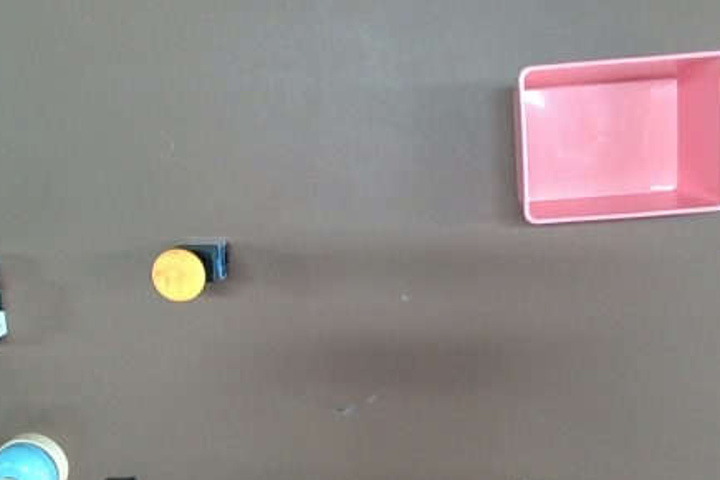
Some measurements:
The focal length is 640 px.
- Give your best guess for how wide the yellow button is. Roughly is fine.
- Approximately 39 millimeters.
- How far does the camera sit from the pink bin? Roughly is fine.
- I'd estimate 505 millimeters.
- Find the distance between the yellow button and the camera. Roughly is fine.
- That's 462 millimeters.
